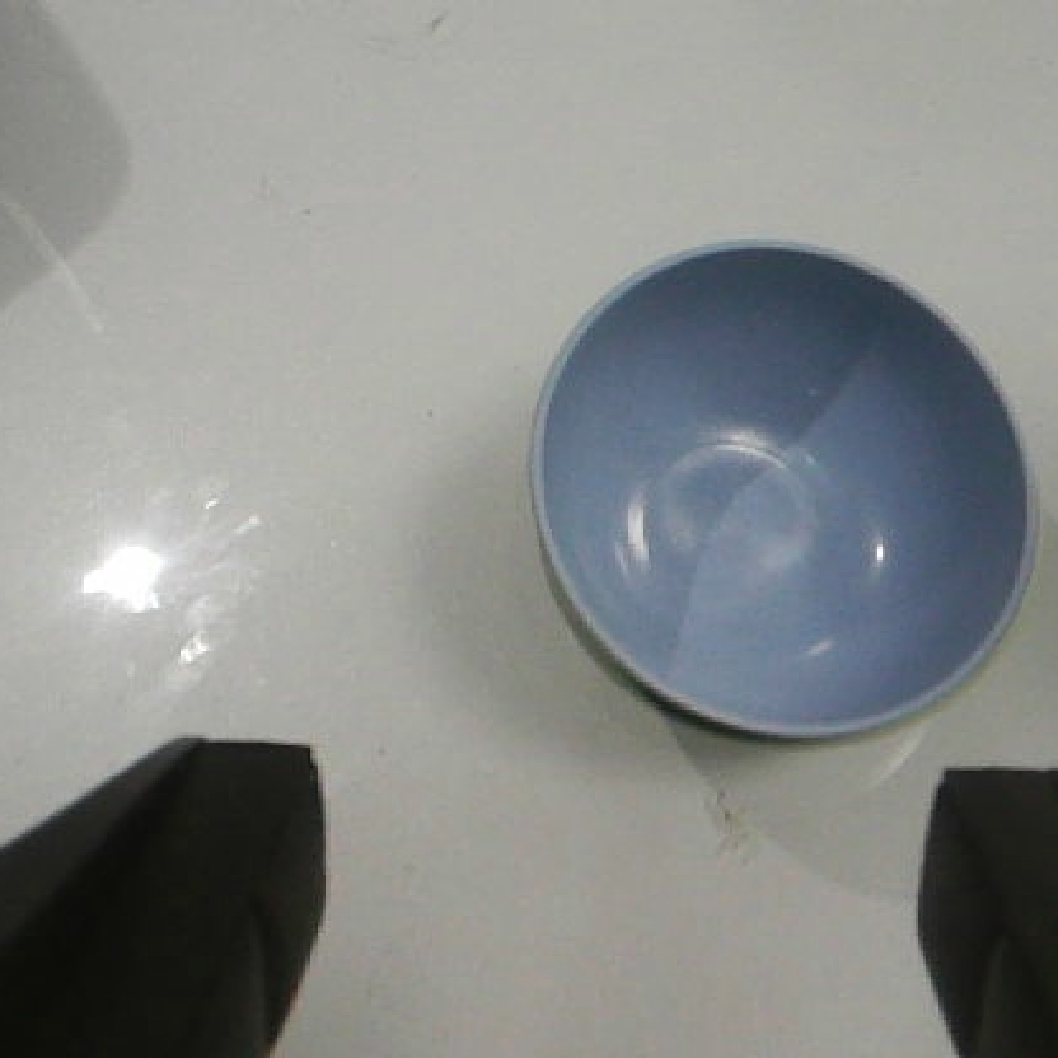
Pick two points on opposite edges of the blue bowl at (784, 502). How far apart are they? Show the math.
Actual size ≈ 13.2 cm
Opposite edges: (595, 307), (966, 677)
Size in the image = √((966 - 595)² + (677 - 307)²) = 524 px
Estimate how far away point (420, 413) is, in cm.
41.0
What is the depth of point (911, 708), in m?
0.31
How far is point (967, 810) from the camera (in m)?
0.10
